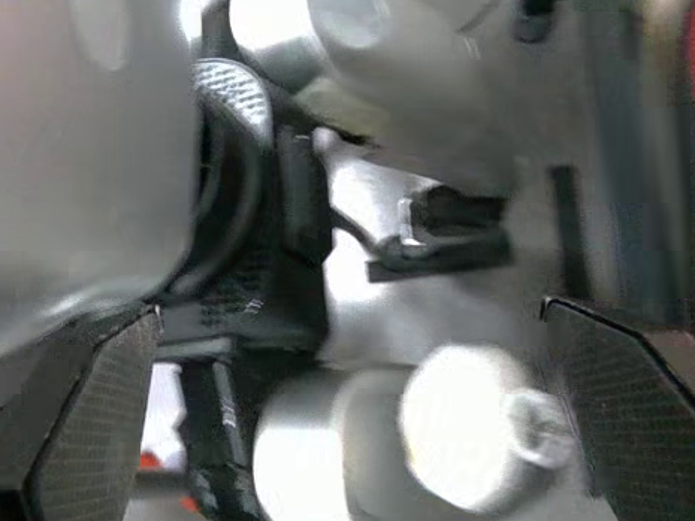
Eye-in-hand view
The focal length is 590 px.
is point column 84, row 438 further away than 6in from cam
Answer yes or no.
No.
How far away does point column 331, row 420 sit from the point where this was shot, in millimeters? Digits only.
240
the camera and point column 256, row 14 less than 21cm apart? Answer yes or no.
No.
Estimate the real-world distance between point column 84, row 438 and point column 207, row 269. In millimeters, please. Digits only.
174
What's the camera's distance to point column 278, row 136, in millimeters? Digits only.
277
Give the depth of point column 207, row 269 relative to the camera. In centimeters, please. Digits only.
24.1
